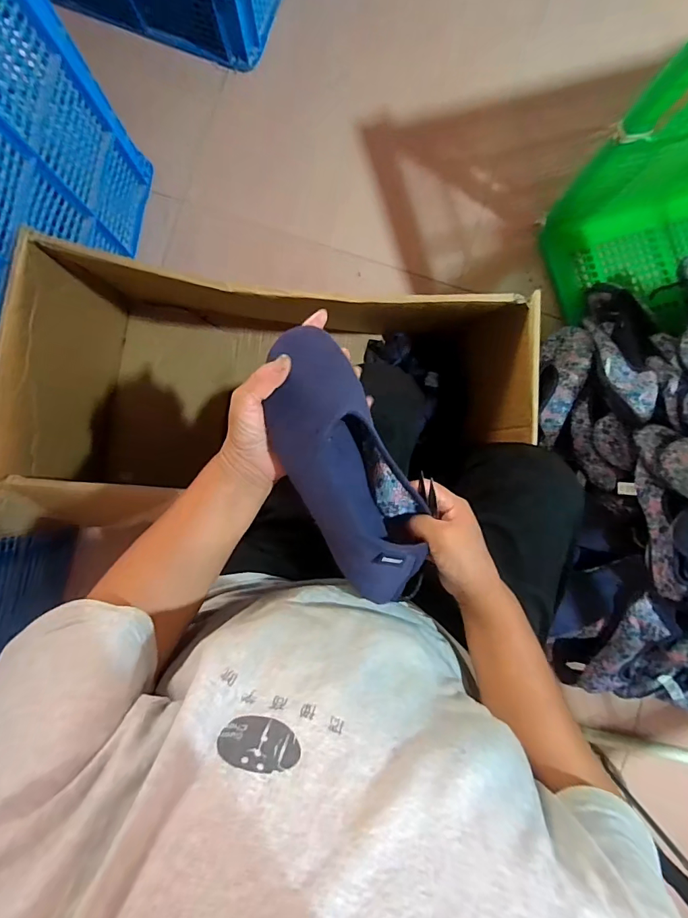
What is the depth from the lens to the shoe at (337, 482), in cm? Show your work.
Edges: (276, 340), (408, 584)
Physical size across the view ≈ 25.6 cm
Size in the image = √((408 - 276)² + (584 - 340)²) = 277 px
Focal length ≈ 440 px
Distance from the camera = focal length · physical size / size in the image = 440 · 25.6 / 277 = 40.7 cm
